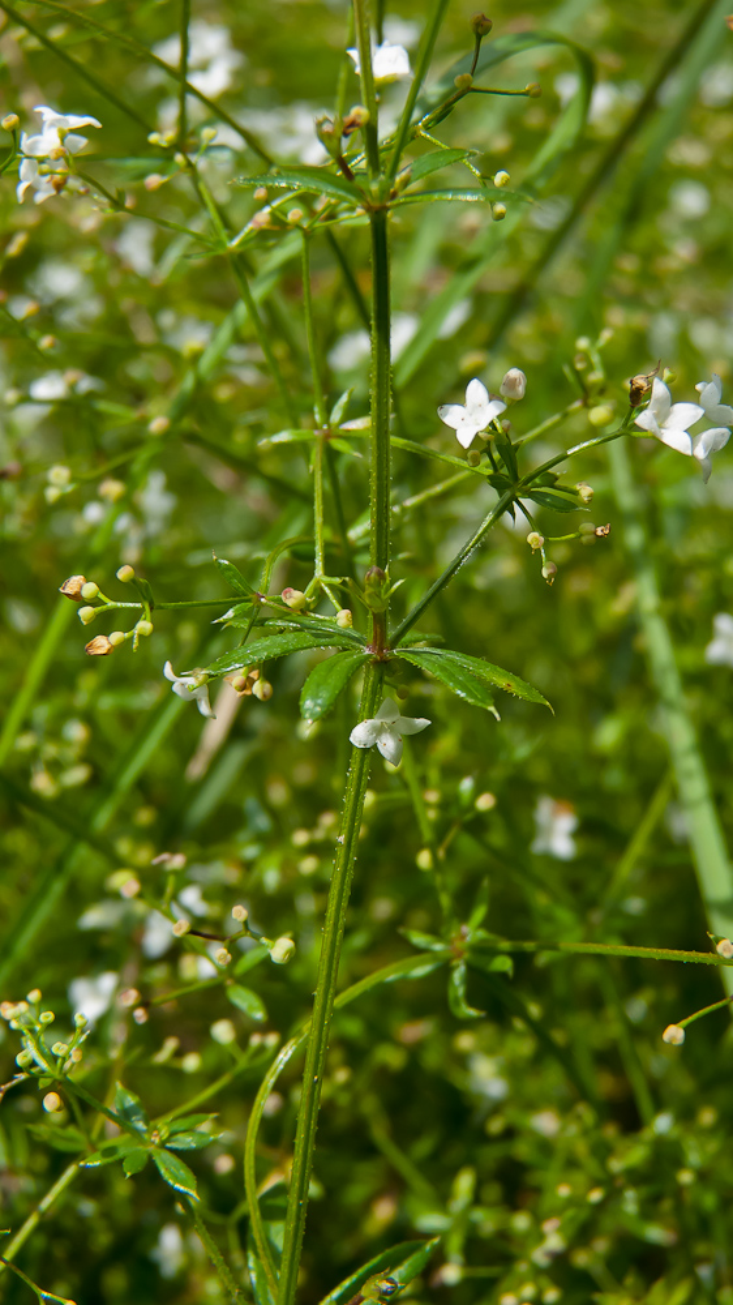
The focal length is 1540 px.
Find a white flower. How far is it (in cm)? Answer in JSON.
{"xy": [386, 731], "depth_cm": 8.7}
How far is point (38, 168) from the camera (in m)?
0.10
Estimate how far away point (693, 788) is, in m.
0.13
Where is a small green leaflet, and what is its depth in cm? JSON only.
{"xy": [274, 650], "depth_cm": 8.1}
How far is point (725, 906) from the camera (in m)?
0.12
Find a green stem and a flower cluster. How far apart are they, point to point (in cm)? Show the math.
Green stem: at (380, 392), depth ≈ 8.5 cm
Flower cluster: at (688, 416), depth ≈ 8.8 cm
Gap across the image ≈ 1.8 cm
Depth gap = 8.8 - 8.5 = 0.3 cm
Distance = √(gap across the image² + depth gap²) = √(1.8² + 0.3²) = 1.8 cm
